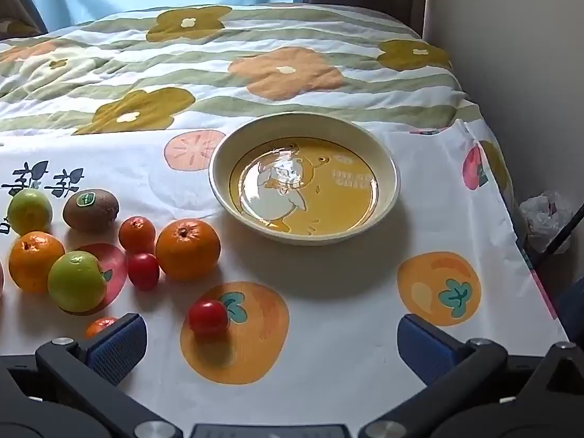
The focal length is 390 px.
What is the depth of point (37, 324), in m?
0.319
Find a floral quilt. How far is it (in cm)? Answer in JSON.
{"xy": [217, 68], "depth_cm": 96.2}
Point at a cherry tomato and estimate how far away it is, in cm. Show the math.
Location: (145, 270)
Edges: (143, 252), (143, 290)
Size in pixels = 290 - 252 = 38 px
Physical size ≈ 3.4 cm
Distance = focal length × physical size / size in pixels = 390 × 3.4 / 38 = 34.9 cm
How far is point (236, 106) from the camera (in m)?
0.841
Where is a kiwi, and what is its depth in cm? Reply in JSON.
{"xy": [92, 211], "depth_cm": 36.8}
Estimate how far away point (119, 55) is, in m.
1.074
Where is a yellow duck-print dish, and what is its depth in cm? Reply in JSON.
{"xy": [299, 177], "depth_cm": 43.3}
